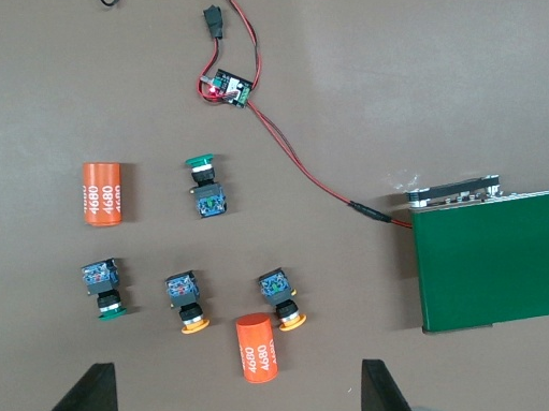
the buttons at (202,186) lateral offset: Left: 7.5 centimeters.
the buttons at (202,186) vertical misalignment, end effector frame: Up: 6.5 centimeters.
